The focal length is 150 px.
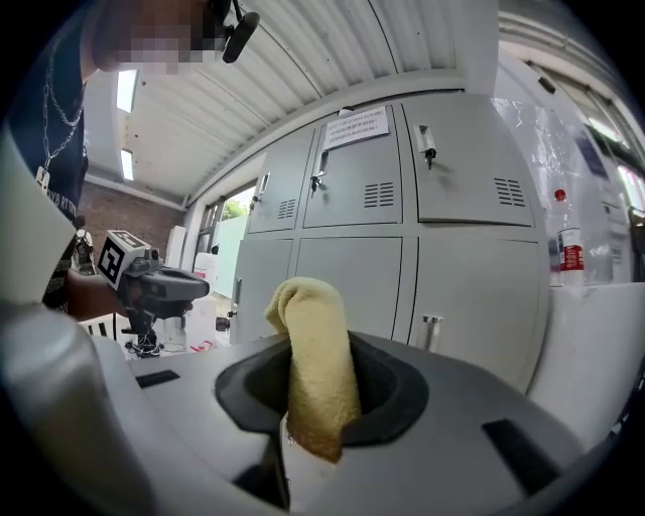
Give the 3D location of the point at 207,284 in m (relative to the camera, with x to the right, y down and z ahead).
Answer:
(-0.188, 0.047, 0.208)

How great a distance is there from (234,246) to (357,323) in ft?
8.269

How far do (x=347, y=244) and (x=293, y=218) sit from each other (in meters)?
0.203

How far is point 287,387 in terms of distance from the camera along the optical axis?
0.255 ft

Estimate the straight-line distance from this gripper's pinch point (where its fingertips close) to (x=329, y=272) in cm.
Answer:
25.3

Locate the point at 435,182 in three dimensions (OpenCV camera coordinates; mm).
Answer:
(234, -152, 258)

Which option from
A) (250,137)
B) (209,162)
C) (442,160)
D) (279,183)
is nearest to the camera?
(442,160)

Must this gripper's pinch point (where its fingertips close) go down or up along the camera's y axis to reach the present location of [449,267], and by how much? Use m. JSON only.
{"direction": "up", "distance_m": 0.031}

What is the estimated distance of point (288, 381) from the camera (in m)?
0.078

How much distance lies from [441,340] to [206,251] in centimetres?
403.6

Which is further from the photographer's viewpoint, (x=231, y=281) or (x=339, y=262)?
(x=231, y=281)

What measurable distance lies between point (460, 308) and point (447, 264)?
83 millimetres

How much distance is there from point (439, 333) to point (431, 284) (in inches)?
3.54

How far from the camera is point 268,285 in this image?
0.455 m

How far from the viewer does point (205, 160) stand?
6.904 ft

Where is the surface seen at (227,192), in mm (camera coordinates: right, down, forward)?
(-2030, -1320, 2757)

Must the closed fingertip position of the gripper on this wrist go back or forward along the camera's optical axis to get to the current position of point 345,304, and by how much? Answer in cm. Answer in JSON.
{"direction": "forward", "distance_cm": 21.6}

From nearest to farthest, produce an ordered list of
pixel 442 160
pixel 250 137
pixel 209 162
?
1. pixel 442 160
2. pixel 250 137
3. pixel 209 162

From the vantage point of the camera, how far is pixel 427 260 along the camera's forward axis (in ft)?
0.831

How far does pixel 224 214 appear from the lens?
9.254 ft

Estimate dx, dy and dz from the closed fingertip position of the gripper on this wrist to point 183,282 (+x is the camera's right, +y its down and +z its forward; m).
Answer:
(-0.204, -0.012, 0.074)

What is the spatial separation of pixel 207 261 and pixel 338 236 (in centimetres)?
176.6

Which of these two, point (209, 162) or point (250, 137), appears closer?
point (250, 137)

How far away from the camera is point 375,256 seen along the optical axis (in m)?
0.308

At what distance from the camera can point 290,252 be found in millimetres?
435

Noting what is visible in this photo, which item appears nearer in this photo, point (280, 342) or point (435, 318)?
point (280, 342)

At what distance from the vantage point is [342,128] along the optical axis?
1.401ft
